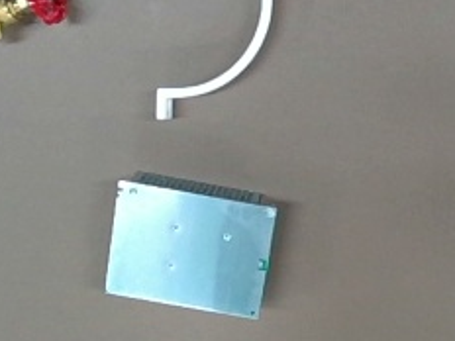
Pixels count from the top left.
Width-wise, the grey metal box comes in at 13.1 centimetres.
The grey metal box lies at roughly 61.9 centimetres from the camera.
